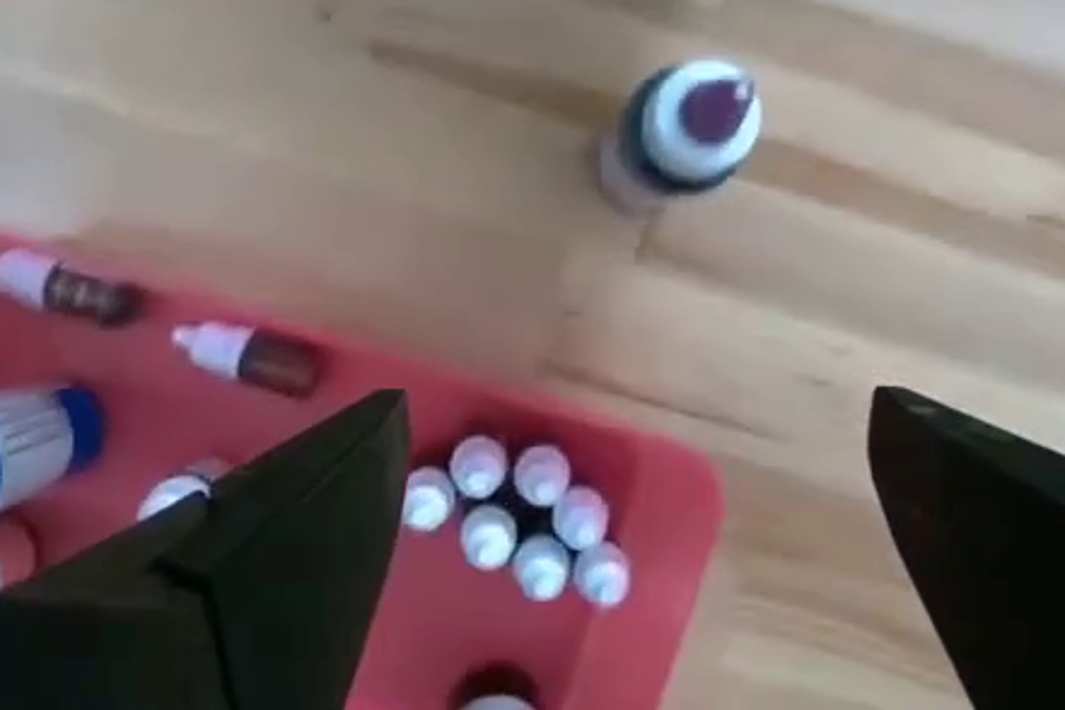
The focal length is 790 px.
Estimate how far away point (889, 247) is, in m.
0.302
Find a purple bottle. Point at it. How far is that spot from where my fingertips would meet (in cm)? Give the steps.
Where the fingertips would meet: pixel (653, 419), depth ≈ 10.9 cm
Purple bottle: pixel (677, 146), depth ≈ 19.3 cm
Forward = object depth − fingertip depth = 19.3 − 10.9 = 8.4 cm
Right of the fingertips ≈ 1.4 cm
Down from the fingertips ≈ -5.3 cm
Straight-line distance = √(forward² + right² + down²) = √(8.4² + 1.4² + (-5.3)²) = 10.0 cm
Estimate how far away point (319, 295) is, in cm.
27.6
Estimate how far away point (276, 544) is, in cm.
6.8
